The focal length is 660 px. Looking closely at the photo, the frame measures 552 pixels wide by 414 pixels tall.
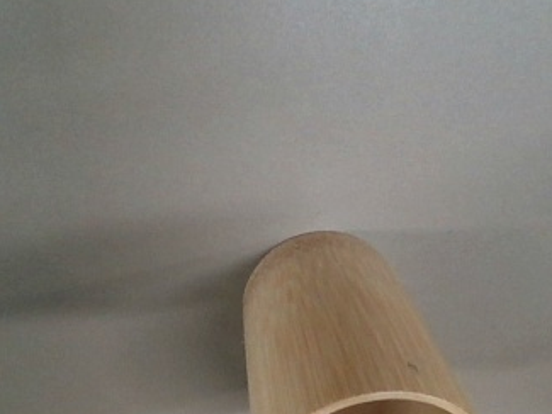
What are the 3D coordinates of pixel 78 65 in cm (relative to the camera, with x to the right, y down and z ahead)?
(-8.0, -5.7, 27.5)

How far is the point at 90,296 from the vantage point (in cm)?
31.4

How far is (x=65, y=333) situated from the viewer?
32.1 centimetres

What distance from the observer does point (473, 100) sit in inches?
11.63

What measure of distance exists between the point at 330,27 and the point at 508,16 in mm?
77

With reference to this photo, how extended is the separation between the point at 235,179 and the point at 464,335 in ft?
0.491

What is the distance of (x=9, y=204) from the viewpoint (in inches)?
11.59

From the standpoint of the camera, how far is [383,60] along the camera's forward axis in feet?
0.936

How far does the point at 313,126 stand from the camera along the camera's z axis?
0.962 feet

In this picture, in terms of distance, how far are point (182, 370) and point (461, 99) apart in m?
0.190

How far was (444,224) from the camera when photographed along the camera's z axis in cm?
31.7

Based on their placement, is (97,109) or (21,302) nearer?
(97,109)

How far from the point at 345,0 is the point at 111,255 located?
153 millimetres

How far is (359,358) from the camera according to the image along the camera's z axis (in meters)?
0.216

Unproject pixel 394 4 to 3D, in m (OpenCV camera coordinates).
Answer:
(0.049, -0.083, 0.277)

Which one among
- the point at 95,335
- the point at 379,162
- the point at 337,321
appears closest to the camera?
the point at 337,321

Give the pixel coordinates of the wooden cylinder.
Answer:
(360, 399)

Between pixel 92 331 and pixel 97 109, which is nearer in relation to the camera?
pixel 97 109
